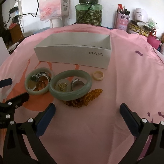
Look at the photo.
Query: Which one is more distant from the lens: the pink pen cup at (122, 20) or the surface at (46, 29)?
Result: surface at (46, 29)
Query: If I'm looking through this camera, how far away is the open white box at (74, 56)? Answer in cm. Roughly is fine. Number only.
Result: 16
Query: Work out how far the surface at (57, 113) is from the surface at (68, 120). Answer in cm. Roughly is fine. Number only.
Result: 2
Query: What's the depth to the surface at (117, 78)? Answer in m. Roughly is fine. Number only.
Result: 0.14
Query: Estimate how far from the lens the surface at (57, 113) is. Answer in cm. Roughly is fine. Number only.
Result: 11
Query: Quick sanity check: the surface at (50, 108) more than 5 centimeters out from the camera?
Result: Yes.
